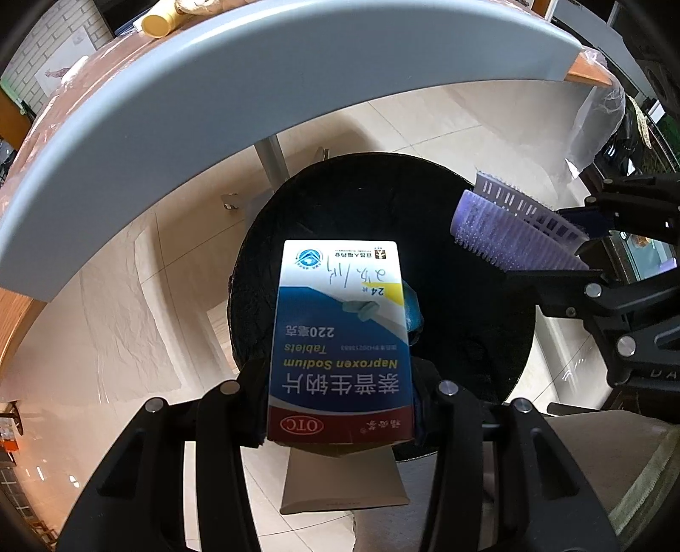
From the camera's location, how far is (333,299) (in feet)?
0.29

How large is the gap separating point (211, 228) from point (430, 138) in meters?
1.03

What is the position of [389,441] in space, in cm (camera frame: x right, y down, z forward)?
(1.6, 5.0, 6.7)

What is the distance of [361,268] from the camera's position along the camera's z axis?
0.316 ft

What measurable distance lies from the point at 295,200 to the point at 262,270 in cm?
6.3

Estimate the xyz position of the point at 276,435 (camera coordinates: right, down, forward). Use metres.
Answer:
(-0.018, 0.047, 0.066)

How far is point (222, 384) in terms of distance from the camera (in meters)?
0.07

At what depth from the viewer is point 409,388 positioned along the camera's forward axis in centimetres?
7.5

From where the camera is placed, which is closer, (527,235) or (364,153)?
(527,235)

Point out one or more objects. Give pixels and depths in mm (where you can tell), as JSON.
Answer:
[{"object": "round black-lined waste bin", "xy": [384, 234]}, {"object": "grey-edged wooden table", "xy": [238, 85], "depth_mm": 44}]

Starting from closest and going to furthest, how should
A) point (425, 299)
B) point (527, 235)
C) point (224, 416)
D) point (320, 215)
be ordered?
point (224, 416)
point (527, 235)
point (320, 215)
point (425, 299)

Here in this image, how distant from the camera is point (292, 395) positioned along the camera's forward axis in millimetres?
72

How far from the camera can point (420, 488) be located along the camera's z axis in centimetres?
21.5

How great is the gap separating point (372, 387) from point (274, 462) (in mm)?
914

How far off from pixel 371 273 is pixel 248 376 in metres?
0.06

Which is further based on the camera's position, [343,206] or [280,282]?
[343,206]

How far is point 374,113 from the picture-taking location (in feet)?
3.51

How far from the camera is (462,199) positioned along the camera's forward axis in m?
0.10
